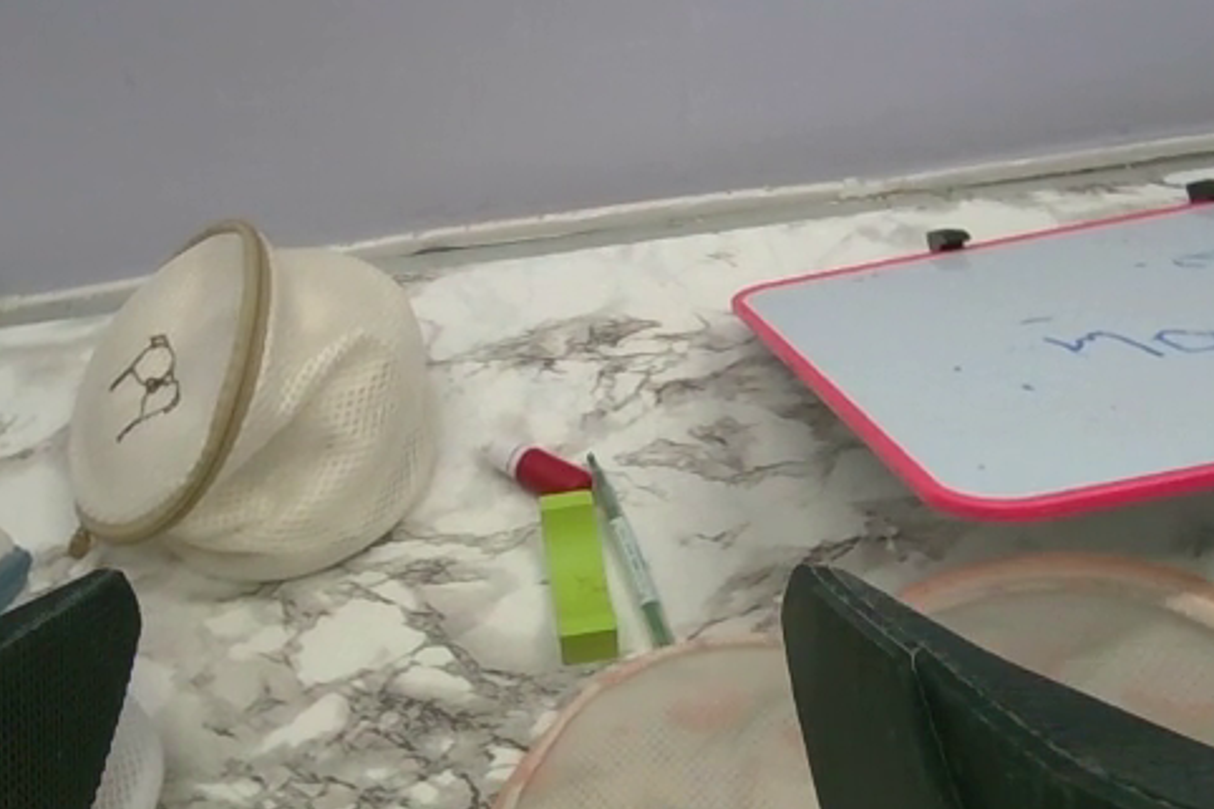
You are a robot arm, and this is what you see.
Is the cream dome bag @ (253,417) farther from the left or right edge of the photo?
Right
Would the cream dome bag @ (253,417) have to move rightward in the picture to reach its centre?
Yes
